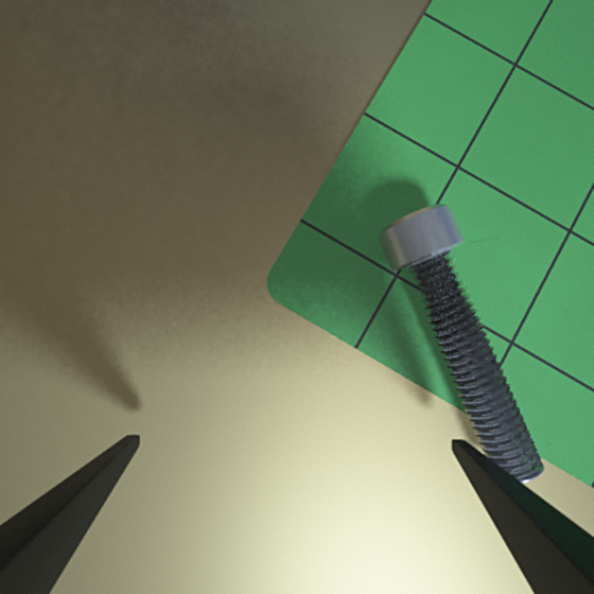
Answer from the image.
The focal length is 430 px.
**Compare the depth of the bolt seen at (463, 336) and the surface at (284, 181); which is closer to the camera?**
the bolt seen at (463, 336)

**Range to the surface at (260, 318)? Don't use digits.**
fifteen centimetres

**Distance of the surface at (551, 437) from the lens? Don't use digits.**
fifteen centimetres

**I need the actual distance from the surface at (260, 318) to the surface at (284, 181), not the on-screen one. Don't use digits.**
five centimetres

